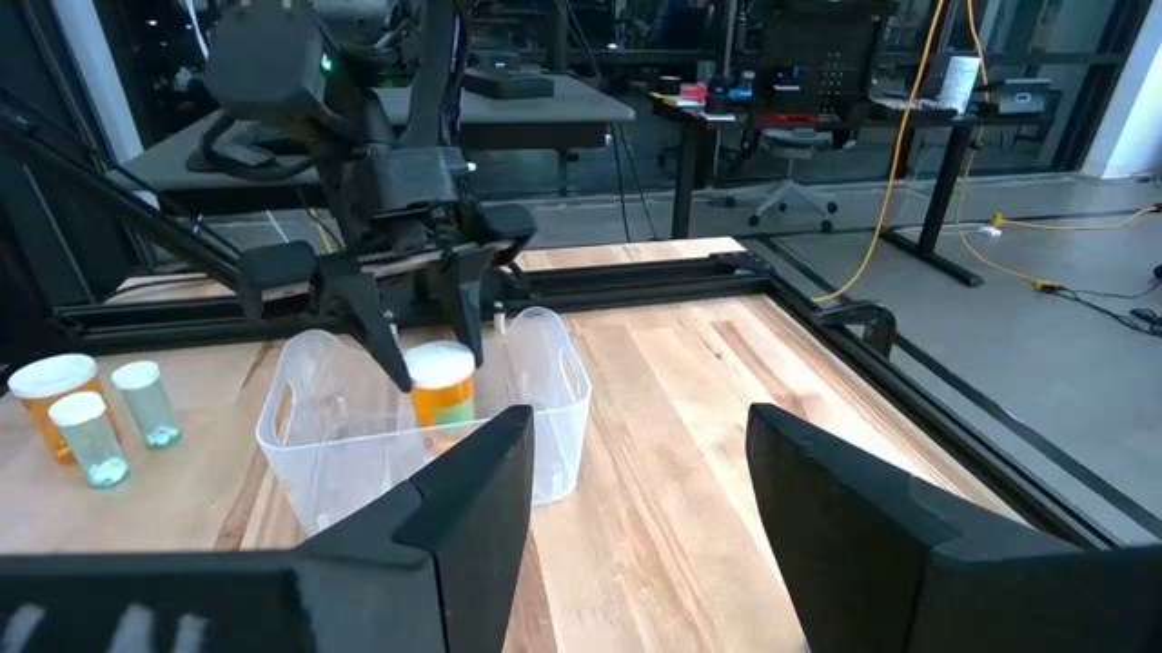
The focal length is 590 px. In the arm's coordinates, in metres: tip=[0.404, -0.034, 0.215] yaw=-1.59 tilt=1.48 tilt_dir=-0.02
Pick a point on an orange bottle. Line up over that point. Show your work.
Orange bottle: pixel (442, 385)
Spot straight below the gripper: below the picture
Offset right in the picture ~ -0.098 m
Offset up in the picture ~ 0.203 m
Picture right, in the arm's axes = (cos(yaw), sin(yaw)) = (cos(-1.59), sin(-1.59)) = (-0.019, -1.000)
Picture up, in the arm's axes = (-sin(yaw), cos(yaw)) = (1.000, -0.019)
Move = offset right * picture right + offset up * picture up = -0.098 * (-0.019, -1.000) + 0.203 * (1.000, -0.019) = (0.205, 0.094) m
Target = tip + move = (0.404, -0.034) + (0.205, 0.094) = (0.609, 0.060) m
Length of the move = sqrt(0.205**2 + 0.094**2) = 0.226 m
Lined up before moving (within 0.02 m)? 0.226 >= 0.02, so no
